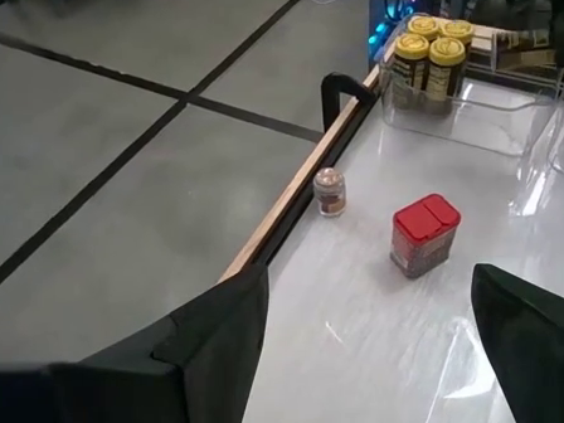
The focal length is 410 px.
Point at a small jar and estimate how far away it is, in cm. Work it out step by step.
Pixel: (327, 183)
Opposite edges: (314, 191), (345, 191)
Span in the image = 345 - 314 = 31 px
Actual span ≈ 4.1 cm
Depth = focal length × actual span / span in the image = 410 × 4.1 / 31 = 54.2 cm
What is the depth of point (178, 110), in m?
2.110
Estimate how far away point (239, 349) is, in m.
0.082
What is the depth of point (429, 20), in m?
0.626
